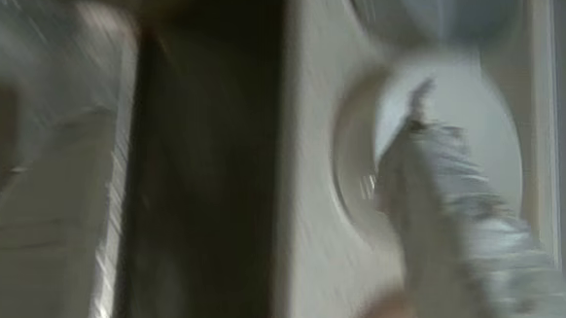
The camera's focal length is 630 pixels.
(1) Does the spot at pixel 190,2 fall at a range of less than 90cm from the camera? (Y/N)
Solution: Y
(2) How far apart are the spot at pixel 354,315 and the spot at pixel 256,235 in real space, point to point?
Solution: 7.3cm
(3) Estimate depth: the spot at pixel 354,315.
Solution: 37.5cm
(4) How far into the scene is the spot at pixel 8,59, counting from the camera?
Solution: 50.1cm
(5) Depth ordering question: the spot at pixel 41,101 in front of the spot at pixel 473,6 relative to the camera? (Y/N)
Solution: N
